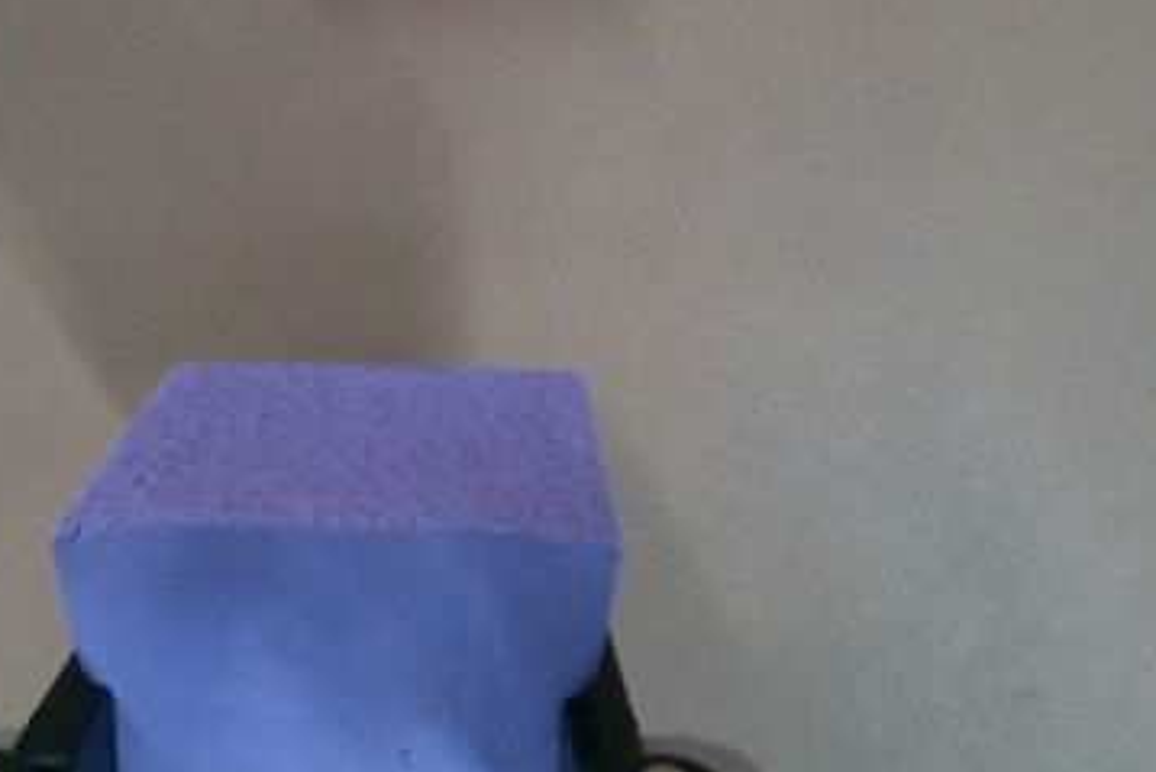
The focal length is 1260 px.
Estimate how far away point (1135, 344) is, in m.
0.232
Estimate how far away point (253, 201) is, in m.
0.239
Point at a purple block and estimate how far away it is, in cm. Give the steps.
Location: (340, 573)
Opposite edges: (108, 686), (579, 686)
Apparent size = 579 - 108 = 471 px
Real size ≈ 5.1 cm
Depth = focal length · real size / apparent size = 1260 · 5.1 / 471 = 13.6 cm
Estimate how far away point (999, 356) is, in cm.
23.4
